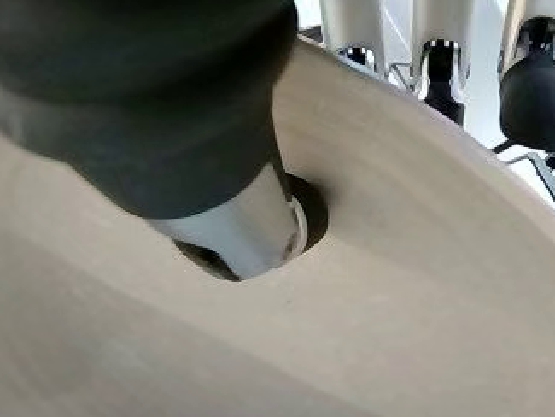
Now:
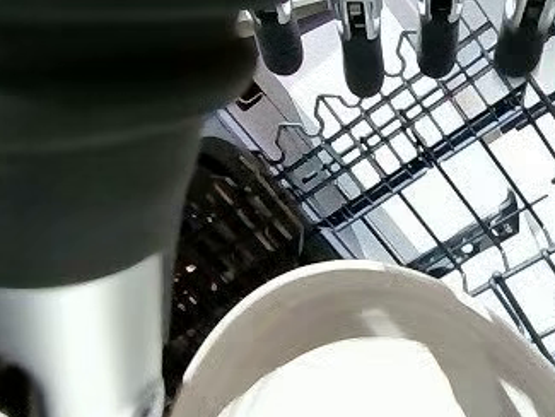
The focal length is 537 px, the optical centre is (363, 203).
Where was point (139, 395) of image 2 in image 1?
moved
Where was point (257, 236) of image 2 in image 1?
hidden
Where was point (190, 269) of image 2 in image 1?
hidden
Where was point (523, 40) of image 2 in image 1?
moved
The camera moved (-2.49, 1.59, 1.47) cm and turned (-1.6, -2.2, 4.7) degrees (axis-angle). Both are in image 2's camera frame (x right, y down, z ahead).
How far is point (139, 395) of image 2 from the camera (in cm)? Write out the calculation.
Match in image 1: it moved, so can't triangulate
Estimated depth ≈ 8.4 cm
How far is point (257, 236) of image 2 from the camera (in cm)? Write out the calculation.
Match in image 1: hidden, so can't triangulate
Estimated depth ≈ 41.2 cm
